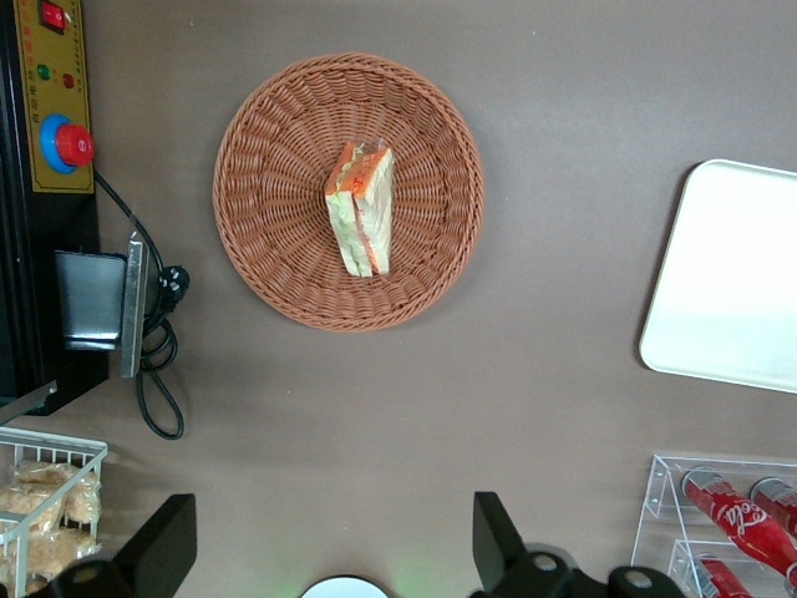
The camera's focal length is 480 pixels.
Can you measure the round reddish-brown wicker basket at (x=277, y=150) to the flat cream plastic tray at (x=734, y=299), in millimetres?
~585 millimetres
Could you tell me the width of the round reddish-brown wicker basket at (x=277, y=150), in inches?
~11.4 inches
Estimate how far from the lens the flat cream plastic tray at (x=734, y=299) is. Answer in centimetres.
~60.1 centimetres
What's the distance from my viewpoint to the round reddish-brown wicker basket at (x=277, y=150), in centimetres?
~54.8 centimetres
